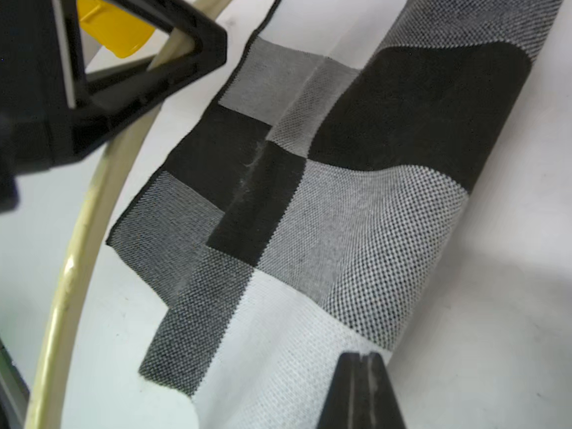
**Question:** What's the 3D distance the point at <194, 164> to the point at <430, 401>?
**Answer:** Approximately 24.9 cm.

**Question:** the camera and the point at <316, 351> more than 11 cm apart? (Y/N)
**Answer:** Y.

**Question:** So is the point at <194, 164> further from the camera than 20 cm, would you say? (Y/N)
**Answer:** Y.

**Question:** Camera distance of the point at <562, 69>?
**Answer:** 15.8 cm.

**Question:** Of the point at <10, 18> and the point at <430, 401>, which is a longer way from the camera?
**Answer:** Farther: the point at <430, 401>

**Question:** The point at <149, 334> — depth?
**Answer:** It's about 28.9 cm away.

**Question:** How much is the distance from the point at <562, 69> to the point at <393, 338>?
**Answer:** About 17.0 cm.

